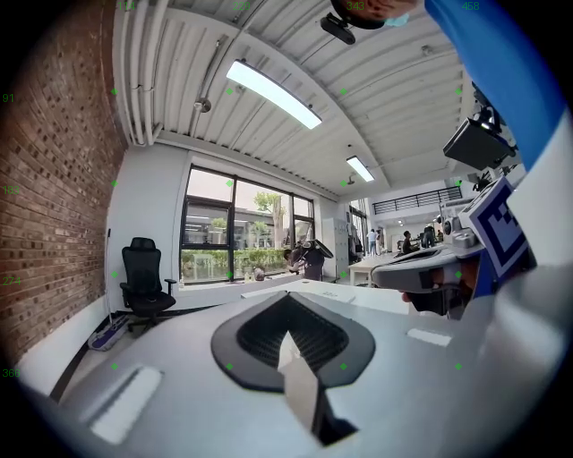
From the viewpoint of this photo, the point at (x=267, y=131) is 1.91 meters away.
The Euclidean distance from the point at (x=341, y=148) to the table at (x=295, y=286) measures 2.63 meters.
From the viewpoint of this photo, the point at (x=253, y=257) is 2.88 meters away.
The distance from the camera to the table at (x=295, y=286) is 0.93 meters.
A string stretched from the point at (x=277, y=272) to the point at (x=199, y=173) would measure 2.80 meters.
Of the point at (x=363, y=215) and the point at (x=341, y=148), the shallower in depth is the point at (x=341, y=148).
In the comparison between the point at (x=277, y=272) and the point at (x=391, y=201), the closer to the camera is the point at (x=277, y=272).
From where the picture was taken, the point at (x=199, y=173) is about 2.25 meters away.
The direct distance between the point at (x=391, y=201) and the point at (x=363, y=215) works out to 1.23 meters.
